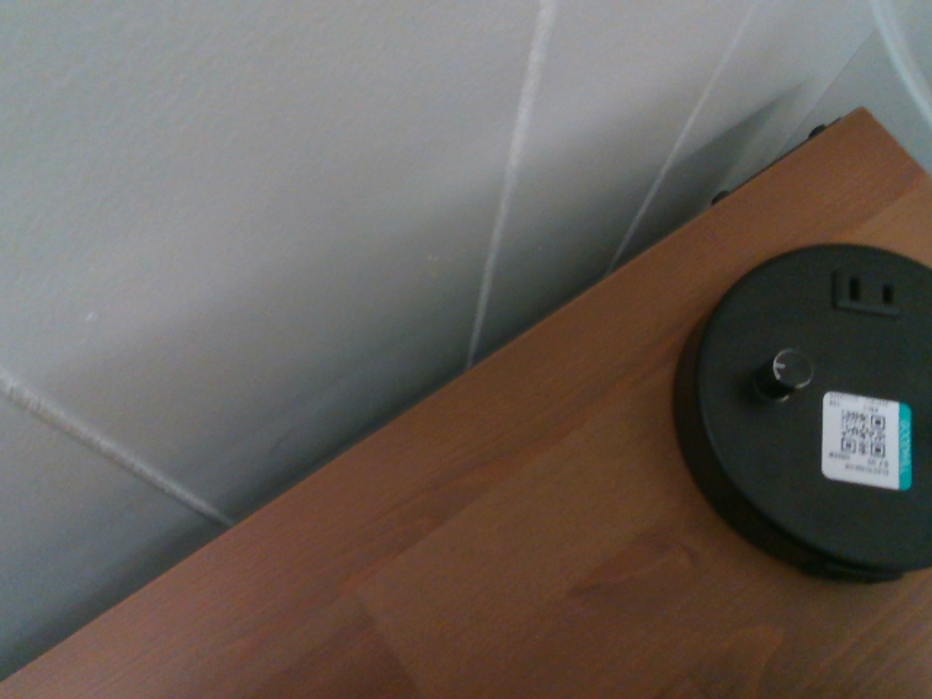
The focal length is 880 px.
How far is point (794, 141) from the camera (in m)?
0.496
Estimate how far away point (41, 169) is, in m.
0.165
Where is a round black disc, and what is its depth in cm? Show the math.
Position in the image: (810, 415)
Endpoints: (802, 249), (802, 570)
Apparent size = 570 - 249 = 321 px
True size ≈ 11.6 cm
Depth = focal length * true size / apparent size = 880 * 11.6 / 321 = 31.8 cm
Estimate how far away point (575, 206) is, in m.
0.364
